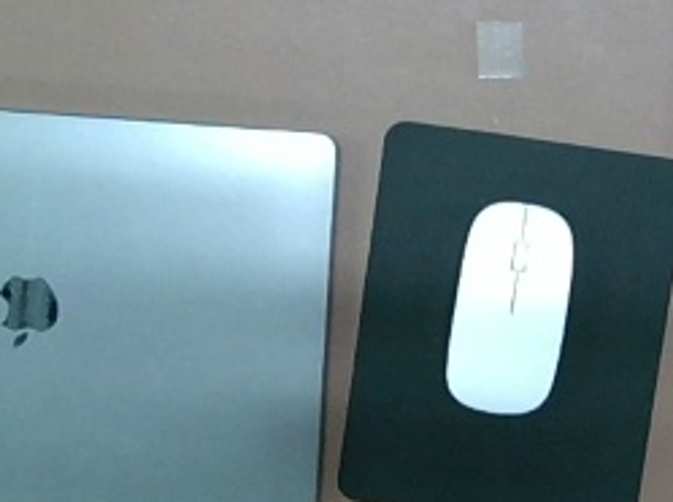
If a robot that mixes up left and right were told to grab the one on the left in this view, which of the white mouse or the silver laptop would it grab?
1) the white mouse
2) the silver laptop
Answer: 1)
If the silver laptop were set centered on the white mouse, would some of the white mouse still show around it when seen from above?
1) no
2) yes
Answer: 1)
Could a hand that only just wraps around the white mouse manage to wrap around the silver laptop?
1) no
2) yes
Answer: 1)
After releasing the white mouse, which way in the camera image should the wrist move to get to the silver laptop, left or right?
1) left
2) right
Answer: 1)
